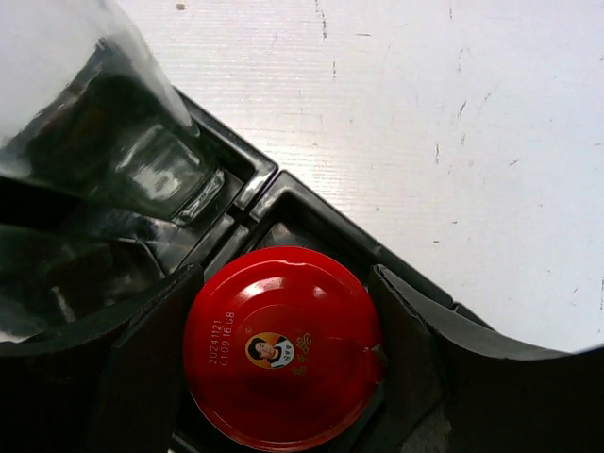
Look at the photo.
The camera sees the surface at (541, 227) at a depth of 29.5 centimetres.
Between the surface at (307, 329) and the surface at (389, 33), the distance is 27.0 centimetres.
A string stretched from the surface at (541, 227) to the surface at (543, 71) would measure 13.2 centimetres.
